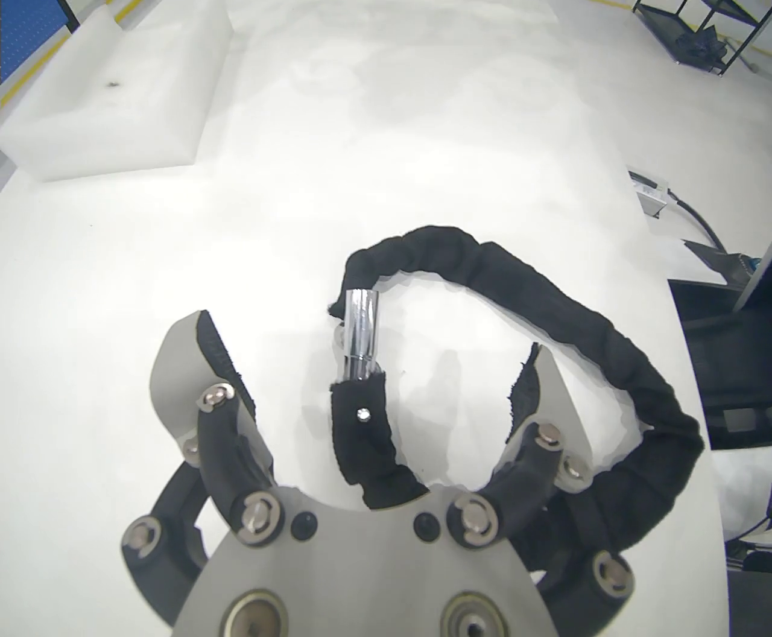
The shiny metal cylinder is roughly 0.7 in across.
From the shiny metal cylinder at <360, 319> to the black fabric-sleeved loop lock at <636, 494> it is 6.5 in.
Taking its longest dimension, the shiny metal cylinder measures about 1.8 in.
